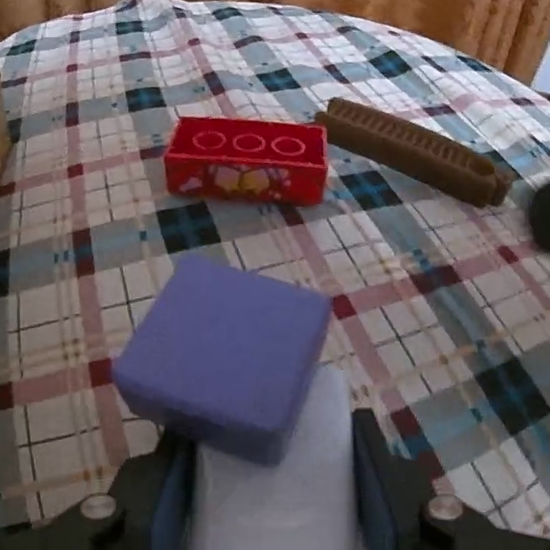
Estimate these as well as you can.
- To place the brown ridged bar at the horizontal centre of the image, should we move it left or right?
- left
- With the brown ridged bar as the goal, is the required motion of the red box @ (216, 155) to the left or to the right in the image?
- right
